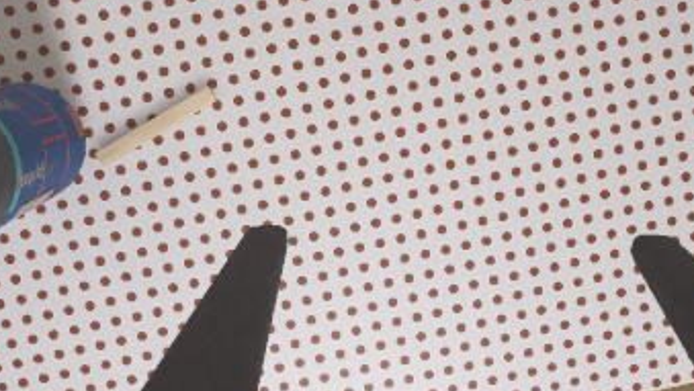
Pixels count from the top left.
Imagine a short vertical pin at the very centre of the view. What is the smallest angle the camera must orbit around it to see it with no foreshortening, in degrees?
78

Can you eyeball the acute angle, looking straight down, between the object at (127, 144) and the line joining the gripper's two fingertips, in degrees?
32

